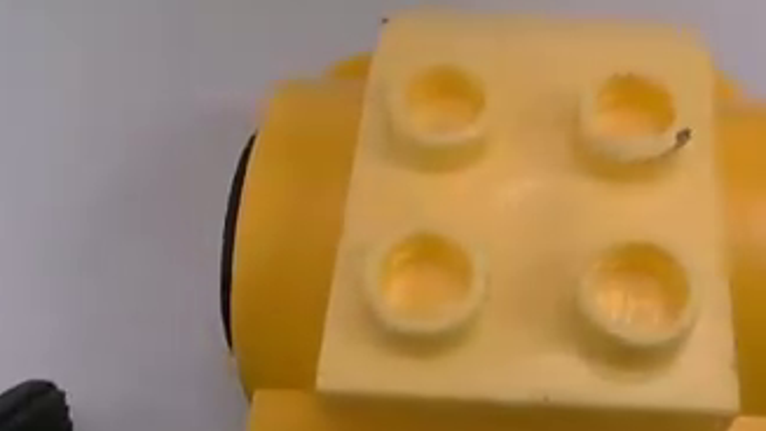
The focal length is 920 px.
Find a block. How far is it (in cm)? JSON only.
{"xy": [528, 317], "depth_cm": 7.3}
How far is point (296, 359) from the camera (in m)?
0.085
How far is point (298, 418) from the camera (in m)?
0.084
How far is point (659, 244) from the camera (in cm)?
7.4
